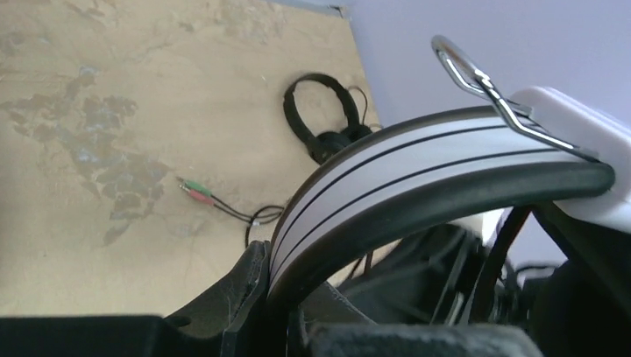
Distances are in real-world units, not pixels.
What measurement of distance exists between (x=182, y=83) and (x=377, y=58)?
0.46 m

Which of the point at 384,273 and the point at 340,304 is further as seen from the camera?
the point at 384,273

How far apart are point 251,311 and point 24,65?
1.426ft

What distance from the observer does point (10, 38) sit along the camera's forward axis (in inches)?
14.60

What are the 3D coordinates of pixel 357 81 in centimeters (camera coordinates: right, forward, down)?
(8.5, 78.7, -20.0)

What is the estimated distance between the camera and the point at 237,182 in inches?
20.63

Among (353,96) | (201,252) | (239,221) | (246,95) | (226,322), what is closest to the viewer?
(226,322)

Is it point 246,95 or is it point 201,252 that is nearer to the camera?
point 201,252

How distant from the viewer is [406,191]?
0.07 m

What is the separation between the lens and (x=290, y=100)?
1.998 feet

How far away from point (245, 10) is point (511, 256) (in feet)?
2.08

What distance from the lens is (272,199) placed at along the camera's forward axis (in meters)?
0.56

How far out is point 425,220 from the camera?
0.232 ft

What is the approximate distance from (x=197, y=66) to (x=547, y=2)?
1.796ft

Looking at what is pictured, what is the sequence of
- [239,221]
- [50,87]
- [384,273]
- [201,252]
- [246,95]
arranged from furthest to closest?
[246,95] → [239,221] → [201,252] → [50,87] → [384,273]

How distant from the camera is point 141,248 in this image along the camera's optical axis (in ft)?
1.35

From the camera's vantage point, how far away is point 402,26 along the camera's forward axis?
76.5 cm

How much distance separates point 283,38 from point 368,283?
20.08 inches

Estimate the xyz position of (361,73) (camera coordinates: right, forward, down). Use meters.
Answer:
(0.096, 0.804, -0.221)

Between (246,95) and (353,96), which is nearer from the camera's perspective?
(246,95)

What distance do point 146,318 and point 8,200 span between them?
40.9cm

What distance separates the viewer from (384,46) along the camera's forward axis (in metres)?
0.80

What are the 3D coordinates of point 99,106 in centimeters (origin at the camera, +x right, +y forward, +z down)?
(-24.5, 41.6, -8.2)
